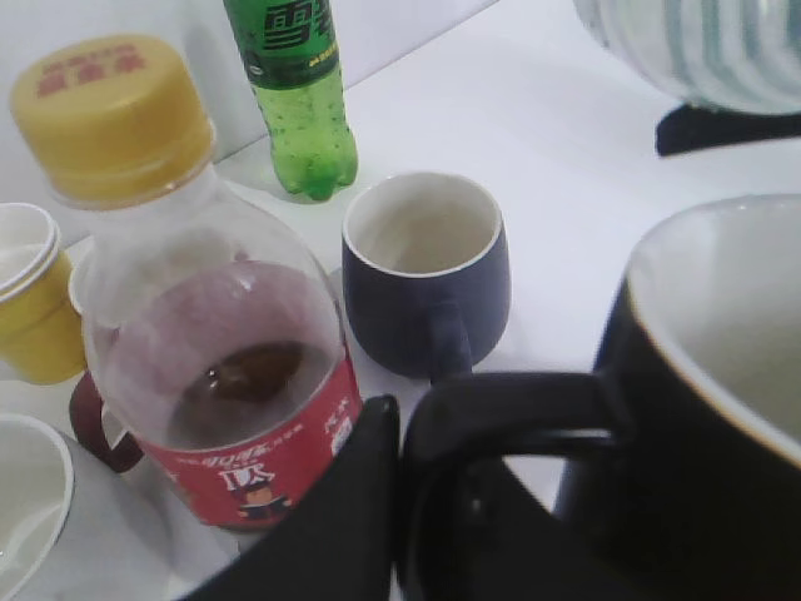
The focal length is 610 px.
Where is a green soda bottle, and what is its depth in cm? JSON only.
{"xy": [299, 87], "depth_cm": 37.2}
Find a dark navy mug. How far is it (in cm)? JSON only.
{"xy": [424, 276], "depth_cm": 25.5}
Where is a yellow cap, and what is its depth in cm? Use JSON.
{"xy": [115, 119], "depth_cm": 10.4}
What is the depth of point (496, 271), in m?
0.28
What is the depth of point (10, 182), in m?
0.40
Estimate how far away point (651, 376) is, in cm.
8.0
